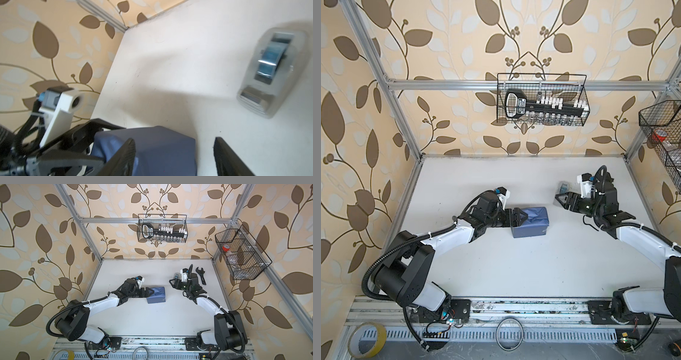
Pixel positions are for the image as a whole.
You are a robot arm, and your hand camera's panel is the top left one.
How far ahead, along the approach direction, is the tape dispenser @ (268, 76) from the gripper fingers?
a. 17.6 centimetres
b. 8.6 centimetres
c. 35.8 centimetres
b
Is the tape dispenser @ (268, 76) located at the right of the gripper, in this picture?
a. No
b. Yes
b
